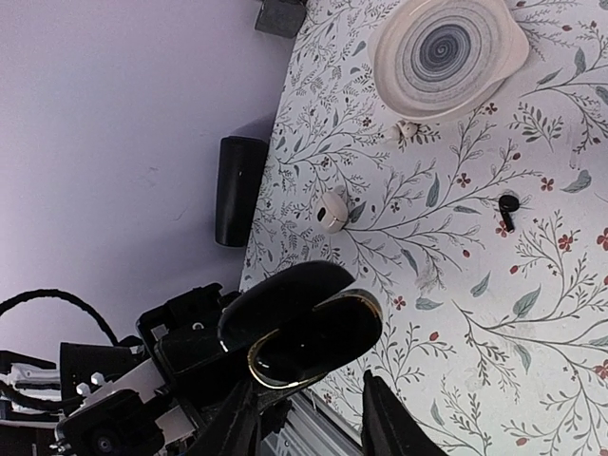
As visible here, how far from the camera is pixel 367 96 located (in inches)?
15.92

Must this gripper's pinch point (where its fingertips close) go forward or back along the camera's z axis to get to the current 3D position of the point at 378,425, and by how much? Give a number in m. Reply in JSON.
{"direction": "back", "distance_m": 0.022}

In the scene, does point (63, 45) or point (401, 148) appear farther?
point (63, 45)

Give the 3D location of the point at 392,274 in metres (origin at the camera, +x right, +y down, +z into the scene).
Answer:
(0.094, 0.051, 0.335)

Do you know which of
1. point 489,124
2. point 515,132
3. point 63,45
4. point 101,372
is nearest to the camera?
point 101,372

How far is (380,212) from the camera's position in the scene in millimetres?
363

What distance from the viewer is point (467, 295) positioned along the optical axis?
0.851 ft

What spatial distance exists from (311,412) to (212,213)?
1.431 feet

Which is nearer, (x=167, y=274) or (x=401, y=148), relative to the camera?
(x=401, y=148)

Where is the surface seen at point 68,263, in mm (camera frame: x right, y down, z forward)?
(-461, 73, 513)

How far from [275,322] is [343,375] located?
1.030 feet

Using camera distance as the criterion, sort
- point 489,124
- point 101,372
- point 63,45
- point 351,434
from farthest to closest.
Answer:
1. point 63,45
2. point 351,434
3. point 489,124
4. point 101,372

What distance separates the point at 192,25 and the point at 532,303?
71.6cm

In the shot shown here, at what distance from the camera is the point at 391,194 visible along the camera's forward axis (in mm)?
352

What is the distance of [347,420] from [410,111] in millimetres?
368

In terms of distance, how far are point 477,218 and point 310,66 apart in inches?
16.52

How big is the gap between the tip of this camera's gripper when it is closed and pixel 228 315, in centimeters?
3.6

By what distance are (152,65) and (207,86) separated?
0.124 m

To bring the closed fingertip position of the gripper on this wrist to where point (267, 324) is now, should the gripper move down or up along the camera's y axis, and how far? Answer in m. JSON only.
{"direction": "up", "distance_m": 0.021}

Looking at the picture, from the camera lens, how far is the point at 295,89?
56.7 centimetres

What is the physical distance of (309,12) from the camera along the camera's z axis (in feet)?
1.888

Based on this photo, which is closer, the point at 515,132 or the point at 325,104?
the point at 515,132

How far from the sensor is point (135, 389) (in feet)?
0.486

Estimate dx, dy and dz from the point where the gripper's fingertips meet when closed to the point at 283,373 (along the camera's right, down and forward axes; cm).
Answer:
(-0.9, 0.0, 1.3)

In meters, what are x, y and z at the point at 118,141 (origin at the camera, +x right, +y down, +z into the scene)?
(-0.353, -0.160, 0.529)

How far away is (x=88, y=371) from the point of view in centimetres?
17.7

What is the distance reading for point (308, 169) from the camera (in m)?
0.494
